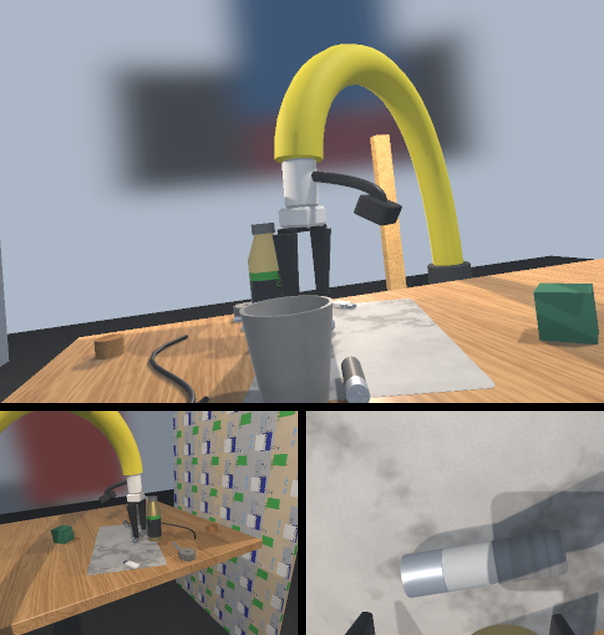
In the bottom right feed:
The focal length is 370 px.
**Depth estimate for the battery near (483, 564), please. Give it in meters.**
~0.142 meters

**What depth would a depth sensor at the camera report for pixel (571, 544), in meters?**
~0.155 meters

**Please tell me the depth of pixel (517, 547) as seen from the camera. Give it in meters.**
~0.142 meters

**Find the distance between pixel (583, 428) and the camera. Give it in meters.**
~0.135 meters

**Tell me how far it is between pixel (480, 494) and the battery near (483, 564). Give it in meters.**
~0.028 meters

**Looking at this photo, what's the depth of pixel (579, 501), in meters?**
~0.147 meters

